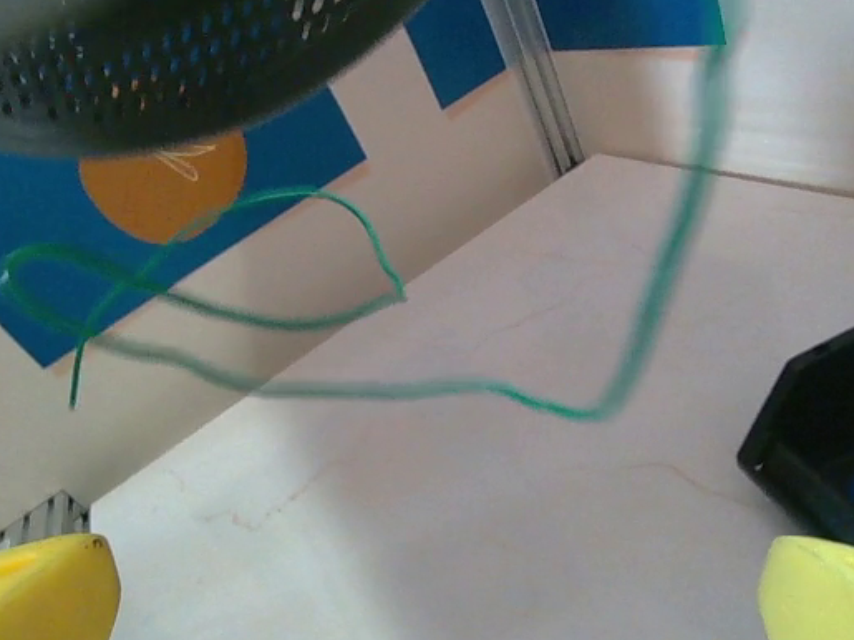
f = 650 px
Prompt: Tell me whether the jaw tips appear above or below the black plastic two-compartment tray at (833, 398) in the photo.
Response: below

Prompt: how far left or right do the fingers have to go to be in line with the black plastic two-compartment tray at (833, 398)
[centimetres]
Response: right 20.7 centimetres

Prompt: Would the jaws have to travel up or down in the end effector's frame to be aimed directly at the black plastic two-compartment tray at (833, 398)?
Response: down

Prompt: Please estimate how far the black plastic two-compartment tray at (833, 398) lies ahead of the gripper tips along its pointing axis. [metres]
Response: approx. 0.220 metres

